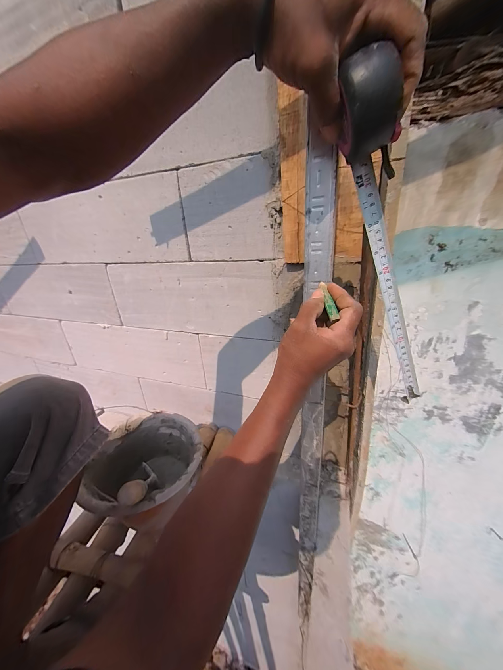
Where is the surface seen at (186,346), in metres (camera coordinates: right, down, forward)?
(-0.202, 0.035, 0.721)

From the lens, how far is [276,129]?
423 millimetres

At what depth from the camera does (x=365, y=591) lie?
1082 millimetres

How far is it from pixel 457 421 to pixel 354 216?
60.1cm

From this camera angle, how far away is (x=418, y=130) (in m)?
0.423

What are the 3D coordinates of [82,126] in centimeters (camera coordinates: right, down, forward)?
(-13.9, -17.2, 19.1)

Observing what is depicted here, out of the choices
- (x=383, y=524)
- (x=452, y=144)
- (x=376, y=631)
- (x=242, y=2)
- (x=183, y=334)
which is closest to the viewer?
(x=242, y=2)

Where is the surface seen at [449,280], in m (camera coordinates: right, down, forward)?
(0.423, -0.117, 0.496)

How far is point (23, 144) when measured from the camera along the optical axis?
185mm

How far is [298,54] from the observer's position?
162 mm

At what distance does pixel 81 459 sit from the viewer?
1.084ft

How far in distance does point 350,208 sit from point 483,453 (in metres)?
0.733

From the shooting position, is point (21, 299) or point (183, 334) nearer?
point (183, 334)

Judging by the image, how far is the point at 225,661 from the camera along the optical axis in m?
1.517

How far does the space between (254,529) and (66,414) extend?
0.288 m

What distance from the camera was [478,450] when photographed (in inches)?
24.53

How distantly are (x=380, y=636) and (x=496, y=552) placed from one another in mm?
944

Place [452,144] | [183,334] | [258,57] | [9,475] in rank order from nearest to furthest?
[258,57], [9,475], [452,144], [183,334]

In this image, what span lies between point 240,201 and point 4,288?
1066mm

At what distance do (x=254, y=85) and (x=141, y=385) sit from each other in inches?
35.06

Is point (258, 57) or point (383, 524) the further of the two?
point (383, 524)

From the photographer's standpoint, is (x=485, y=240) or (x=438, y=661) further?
(x=438, y=661)

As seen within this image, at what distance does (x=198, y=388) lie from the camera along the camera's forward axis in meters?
0.780
